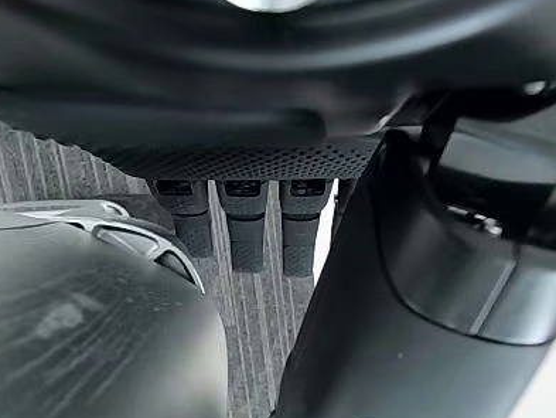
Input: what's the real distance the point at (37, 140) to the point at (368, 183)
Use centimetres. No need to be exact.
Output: 55 centimetres
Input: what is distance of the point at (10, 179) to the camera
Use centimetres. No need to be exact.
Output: 51 centimetres
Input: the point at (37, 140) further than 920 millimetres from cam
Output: No
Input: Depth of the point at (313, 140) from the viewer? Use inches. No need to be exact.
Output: 3 inches
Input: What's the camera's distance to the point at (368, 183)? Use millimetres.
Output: 69 millimetres
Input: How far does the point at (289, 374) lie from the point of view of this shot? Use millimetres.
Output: 86 millimetres
